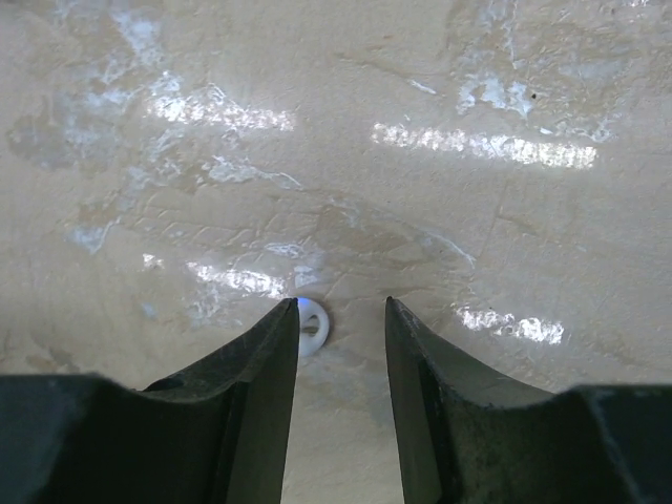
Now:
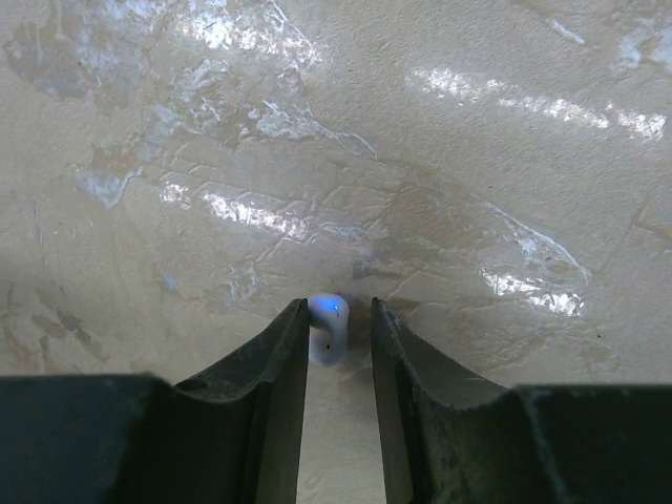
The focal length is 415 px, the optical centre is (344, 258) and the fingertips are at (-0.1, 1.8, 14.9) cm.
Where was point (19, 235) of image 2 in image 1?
[16, 285]
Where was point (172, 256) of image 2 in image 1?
[148, 287]
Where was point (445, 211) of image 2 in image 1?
[359, 224]
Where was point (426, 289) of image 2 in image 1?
[354, 287]
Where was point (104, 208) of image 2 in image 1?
[89, 253]
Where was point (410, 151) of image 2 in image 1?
[326, 182]
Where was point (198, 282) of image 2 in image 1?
[172, 307]
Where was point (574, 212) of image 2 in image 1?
[453, 213]
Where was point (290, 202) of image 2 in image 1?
[240, 231]
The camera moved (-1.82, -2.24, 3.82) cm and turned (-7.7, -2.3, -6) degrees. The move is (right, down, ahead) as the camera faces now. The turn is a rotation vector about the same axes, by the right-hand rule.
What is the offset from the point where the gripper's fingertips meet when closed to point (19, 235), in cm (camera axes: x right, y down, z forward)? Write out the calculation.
In image 1: (16, 285)
Lens distortion: small
Without the rotation = (16, 285) rotated by (7.7, 2.3, 6) degrees = (42, 196)
Disparity in y = 196 − 235 = -39 px
Pixels from centre = 196 − 258 = -62 px
Depth = (focal length × move down − pixels from centre × move ahead) ÷ disparity = (415 × (-2.24) − (-62) × 3.82) ÷ (-39) = (-929.6 − (-236.84)) ÷ (-39) = -692.76 ÷ (-39) = 17.8 cm
Right of the camera ≈ -14.2 cm
Down from the camera ≈ -1.0 cm
From the fingertips = (right, down, depth) − fingertips = (-14.2, -1.0, 17.8) − (-0.1, 1.8, 14.9) = (-14.1, -2.8, 2.9) cm
If I closed now, would that point be between the fingertips? no
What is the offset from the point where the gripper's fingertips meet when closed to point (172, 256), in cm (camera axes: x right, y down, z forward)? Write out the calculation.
In image 1: (148, 287)
Lens distortion: small
Without the rotation = (148, 287) rotated by (7.7, 2.3, 6) degrees = (168, 212)
Disparity in y = 212 − 256 = -44 px
Pixels from centre = 212 − 258 = -46 px
Depth = (focal length × move down − pixels from centre × move ahead) ÷ disparity = (415 × (-2.24) − (-46) × 3.82) ÷ (-44) = (-929.6 − (-175.72)) ÷ (-44) = -753.88 ÷ (-44) = 17.1 cm
Right of the camera = (x − centre x) × depth ÷ focal length = (172 − 344) × 17.1 ÷ 415 = -7.1 cm
Down from the camera = (y − centre y) × depth ÷ focal length = (256 − 258) × 17.1 ÷ 415 = -0.1 cm
From the fingertips = (right, down, depth) − fingertips = (-7.1, -0.1, 17.1) − (-0.1, 1.8, 14.9) = (-7.0, -1.9, 2.2) cm
If I closed now, would that point be between the fingertips? no
